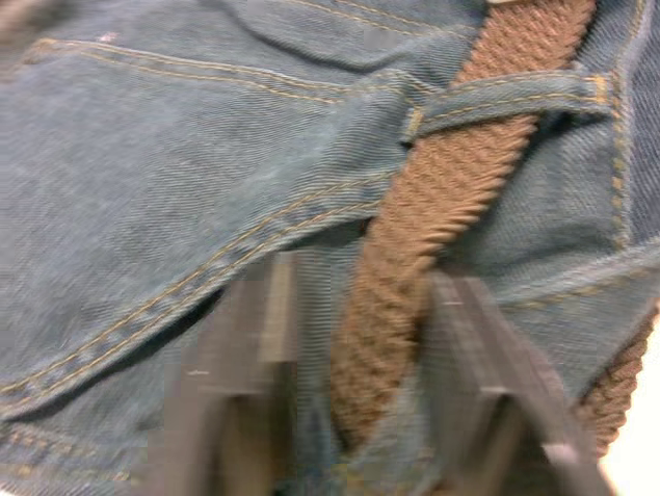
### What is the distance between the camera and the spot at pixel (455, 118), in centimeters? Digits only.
10.1

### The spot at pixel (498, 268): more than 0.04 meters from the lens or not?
yep

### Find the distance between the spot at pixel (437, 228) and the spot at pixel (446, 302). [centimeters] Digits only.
1.8

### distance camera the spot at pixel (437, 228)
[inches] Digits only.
3.3

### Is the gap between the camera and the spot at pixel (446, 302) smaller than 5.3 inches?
yep

